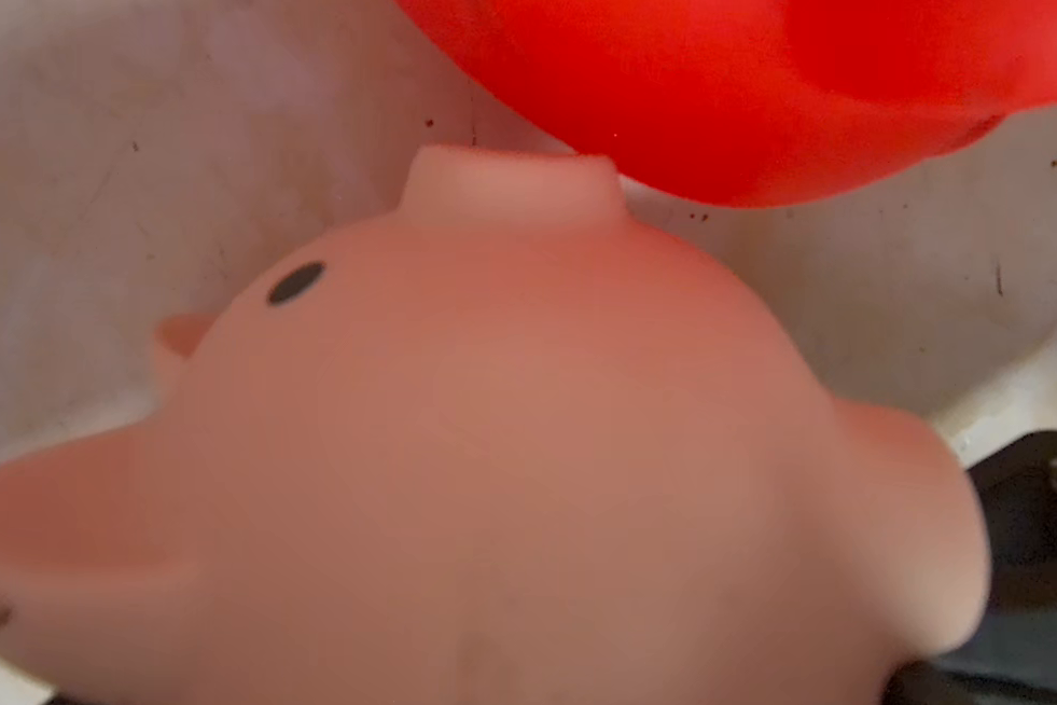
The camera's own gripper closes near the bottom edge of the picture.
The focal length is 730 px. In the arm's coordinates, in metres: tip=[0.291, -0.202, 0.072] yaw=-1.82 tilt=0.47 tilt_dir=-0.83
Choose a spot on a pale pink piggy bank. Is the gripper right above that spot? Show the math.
Pale pink piggy bank: at (501, 581)
Spot straight below the gripper: (501, 682)
Error right in the image ≈ -0.007 m
Error up in the image ≈ 0.027 m
Image right, in the arm's axes = (cos(yaw), sin(yaw)) = (cos(-1.82), sin(-1.82)) = (-0.247, -0.969)
Image up, in the arm's axes = (-sin(yaw), cos(yaw)) = (0.969, -0.247)
Move = error right × image right + error up × image up = -0.007 × (-0.247, -0.969) + 0.027 × (0.969, -0.247) = (0.028, 0.000) m
Target = tip + move = (0.291, -0.202) + (0.028, 0.000) = (0.319, -0.202) m
Length of the move = √(0.028² + 0.000²) = 0.028 m
Lined up (within 0.02 m)? 0.028 ≥ 0.02, so no
